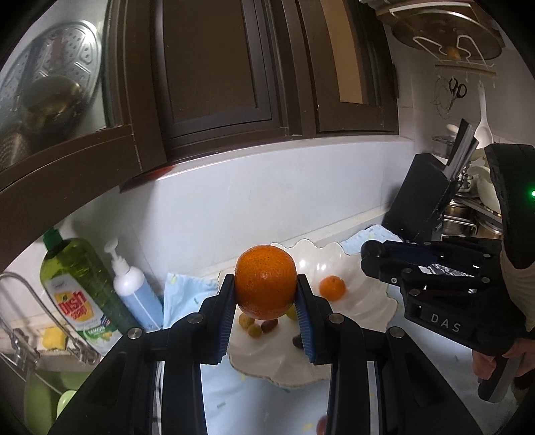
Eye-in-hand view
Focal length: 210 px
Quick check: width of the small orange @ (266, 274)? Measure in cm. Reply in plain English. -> The small orange @ (266, 274) has a width of 3.4 centimetres.
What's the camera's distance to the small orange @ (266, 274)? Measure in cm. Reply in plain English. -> Seen from the camera, the small orange @ (266, 274) lies at a depth of 10.4 centimetres.
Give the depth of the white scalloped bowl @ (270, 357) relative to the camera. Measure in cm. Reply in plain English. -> The white scalloped bowl @ (270, 357) appears at a camera distance of 25.6 centimetres.
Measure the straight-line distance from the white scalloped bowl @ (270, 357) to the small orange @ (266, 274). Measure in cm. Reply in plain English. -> The estimated distance from the small orange @ (266, 274) to the white scalloped bowl @ (270, 357) is 22.3 centimetres.
